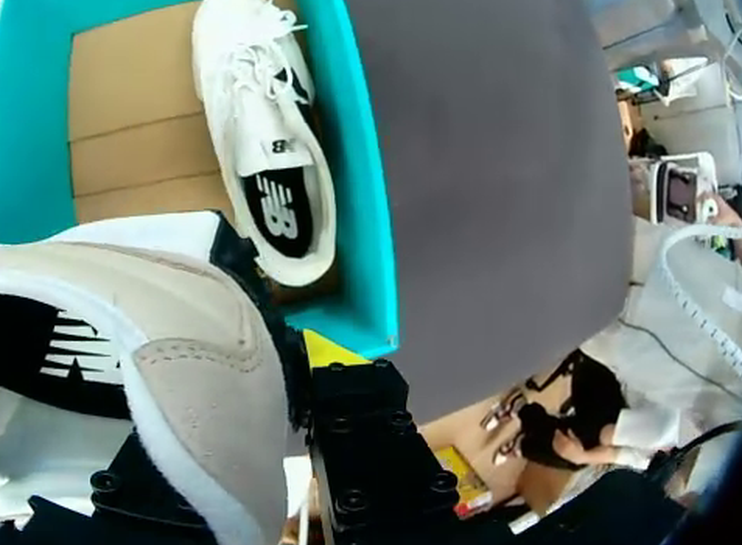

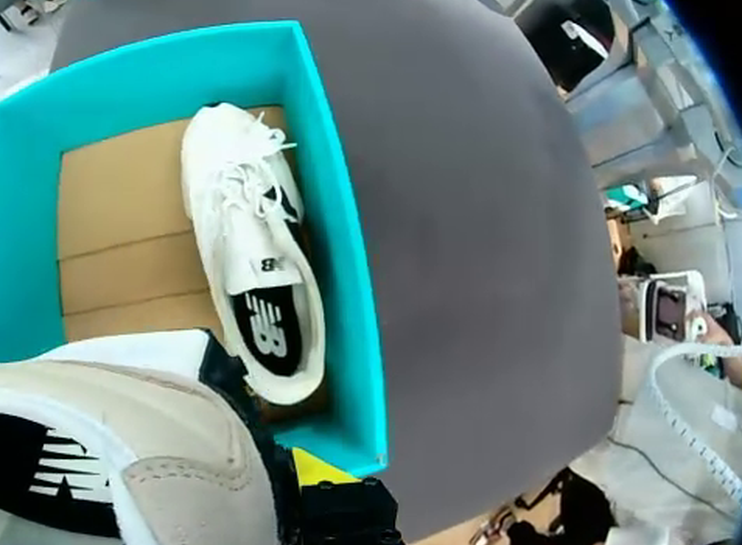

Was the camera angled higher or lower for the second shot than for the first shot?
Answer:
higher
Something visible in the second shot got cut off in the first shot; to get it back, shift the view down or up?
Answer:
up
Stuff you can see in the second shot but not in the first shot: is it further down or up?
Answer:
up
